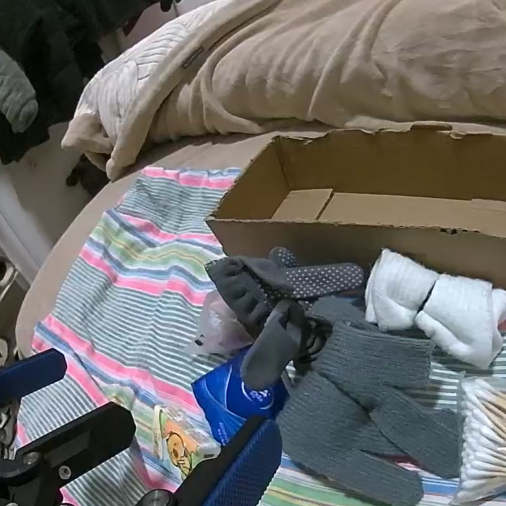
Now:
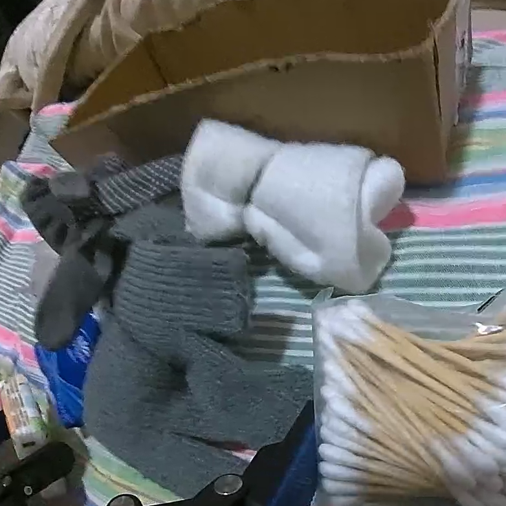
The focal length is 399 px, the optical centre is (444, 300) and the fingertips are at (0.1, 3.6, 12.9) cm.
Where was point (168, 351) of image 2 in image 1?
[366, 397]
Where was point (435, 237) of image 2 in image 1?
out of view
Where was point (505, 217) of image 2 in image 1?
out of view
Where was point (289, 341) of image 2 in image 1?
[439, 394]
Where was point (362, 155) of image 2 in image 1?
[488, 286]
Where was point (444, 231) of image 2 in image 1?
out of view
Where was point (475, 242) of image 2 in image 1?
out of view
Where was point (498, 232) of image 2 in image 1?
out of view
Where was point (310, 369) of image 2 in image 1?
[456, 412]
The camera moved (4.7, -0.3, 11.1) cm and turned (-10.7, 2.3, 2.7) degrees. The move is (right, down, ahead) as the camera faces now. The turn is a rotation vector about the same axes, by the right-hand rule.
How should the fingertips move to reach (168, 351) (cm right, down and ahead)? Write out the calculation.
Same point in image 1: (366, 397)
Lens distortion: too large to triangulate
Depth ≈ 11.6 cm
Right of the camera ≈ -9.8 cm
Down from the camera ≈ 1.8 cm
Offset = (right, down, depth) - fingertips = (-9.8, 1.8, 11.6) - (0.1, 3.6, 12.9) = (-9.9, -1.8, -1.3) cm
Between the fingers? no
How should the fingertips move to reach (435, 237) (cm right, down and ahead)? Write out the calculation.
Same point in image 1: out of view, so can't triangulate
Depth ≈ 15.3 cm
Right of the camera = (x - centre x) × depth / focal length = (435 - 444) × 15.3 / 399 = -0.3 cm
Down from the camera = (y - centre y) × depth / focal length = (237 - 300) × 15.3 / 399 = -2.4 cm
Offset = (right, down, depth) - fingertips = (-0.3, -2.4, 15.3) - (0.1, 3.6, 12.9) = (-0.4, -6.0, 2.4) cm
Between the fingers? no
